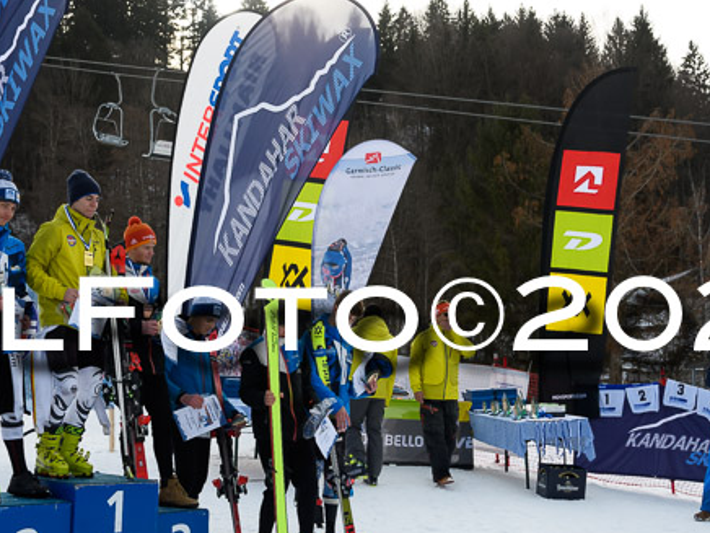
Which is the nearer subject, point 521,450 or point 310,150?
point 310,150

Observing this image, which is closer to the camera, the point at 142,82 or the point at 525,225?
the point at 525,225

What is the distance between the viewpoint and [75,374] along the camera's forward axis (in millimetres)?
4765

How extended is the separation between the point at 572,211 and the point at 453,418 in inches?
105

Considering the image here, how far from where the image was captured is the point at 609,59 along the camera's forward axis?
41913 millimetres

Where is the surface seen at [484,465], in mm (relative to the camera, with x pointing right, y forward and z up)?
(1663, 12244, -2562)

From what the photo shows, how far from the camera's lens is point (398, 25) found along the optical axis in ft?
159

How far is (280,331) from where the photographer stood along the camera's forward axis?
5516 mm

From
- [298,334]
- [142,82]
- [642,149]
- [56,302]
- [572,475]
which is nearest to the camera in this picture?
[56,302]

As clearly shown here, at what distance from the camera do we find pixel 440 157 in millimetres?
37936

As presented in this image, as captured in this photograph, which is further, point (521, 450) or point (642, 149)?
point (642, 149)

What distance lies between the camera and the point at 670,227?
29275mm

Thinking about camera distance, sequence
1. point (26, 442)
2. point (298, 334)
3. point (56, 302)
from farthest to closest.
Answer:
point (26, 442) > point (298, 334) > point (56, 302)

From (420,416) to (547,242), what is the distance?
2484mm

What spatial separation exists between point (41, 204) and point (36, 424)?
3037 cm

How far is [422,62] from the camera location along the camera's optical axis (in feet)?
139

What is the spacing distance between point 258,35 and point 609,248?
560cm

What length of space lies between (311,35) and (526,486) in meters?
5.93

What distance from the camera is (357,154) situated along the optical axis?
11.7 meters

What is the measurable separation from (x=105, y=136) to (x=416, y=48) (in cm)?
3322

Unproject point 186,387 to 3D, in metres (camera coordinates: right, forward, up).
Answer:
(-0.99, 5.43, -0.71)

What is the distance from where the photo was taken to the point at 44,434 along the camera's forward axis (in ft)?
15.8

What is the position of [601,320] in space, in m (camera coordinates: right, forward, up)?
(2.70, 10.48, -0.59)
